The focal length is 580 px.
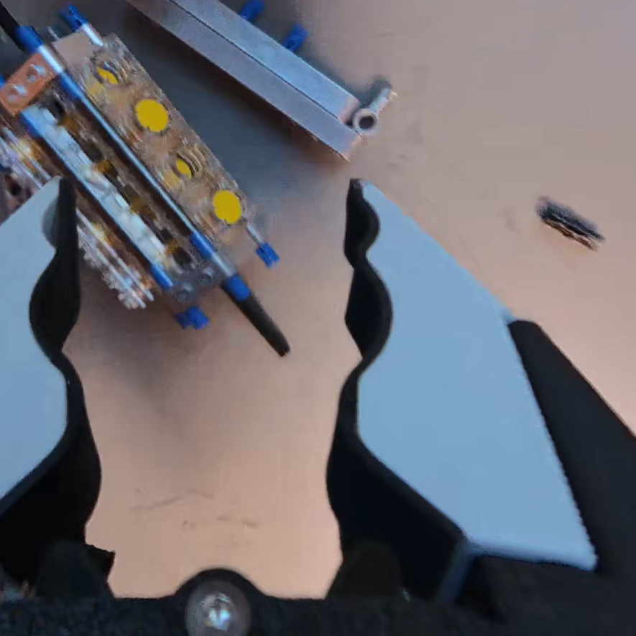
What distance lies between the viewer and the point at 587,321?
0.612 ft

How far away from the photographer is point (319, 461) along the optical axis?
0.664 ft

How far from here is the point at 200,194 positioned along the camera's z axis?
0.502ft

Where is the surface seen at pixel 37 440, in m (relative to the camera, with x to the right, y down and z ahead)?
(-0.035, 0.015, 0.070)

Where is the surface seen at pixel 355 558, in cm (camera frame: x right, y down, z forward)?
(0.3, 2.4, 6.5)

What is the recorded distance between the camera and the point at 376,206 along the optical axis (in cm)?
12.2

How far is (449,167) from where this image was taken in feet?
0.581

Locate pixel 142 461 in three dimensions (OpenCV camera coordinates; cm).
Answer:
(-6.4, 5.0, 20.6)

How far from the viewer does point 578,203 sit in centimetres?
17.8

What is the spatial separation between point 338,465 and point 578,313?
129mm

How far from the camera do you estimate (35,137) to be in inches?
5.66

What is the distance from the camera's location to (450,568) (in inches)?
2.77

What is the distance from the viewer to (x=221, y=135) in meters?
0.177

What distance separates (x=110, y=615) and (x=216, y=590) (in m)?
0.010
